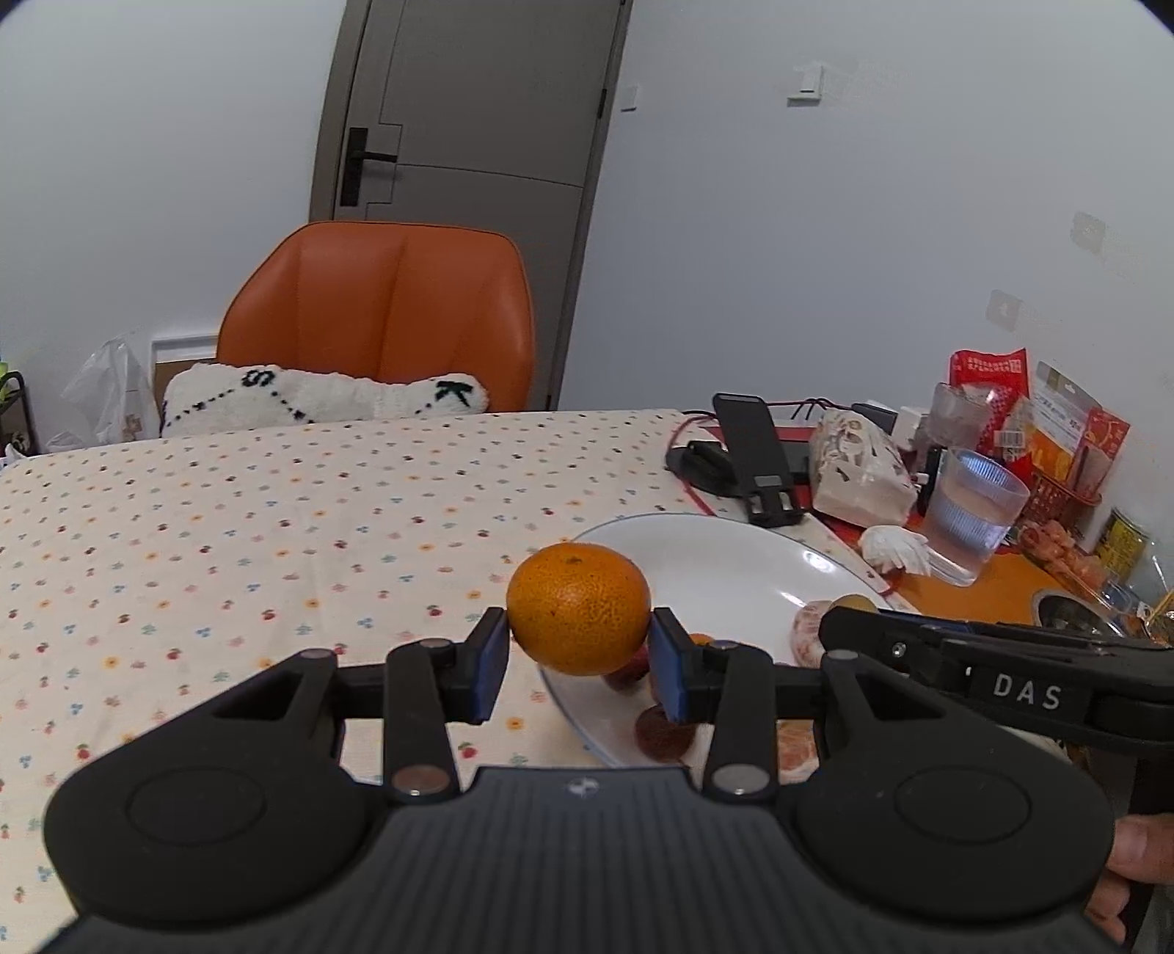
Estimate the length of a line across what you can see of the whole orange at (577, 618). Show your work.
Physical size ≈ 3.8 cm
Edges: (573, 676), (584, 543)
Size in the image = √((584 - 573)² + (676 - 543)²) = 133 px
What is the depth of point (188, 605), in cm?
23.0
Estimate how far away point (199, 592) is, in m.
0.241
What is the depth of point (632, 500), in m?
0.413
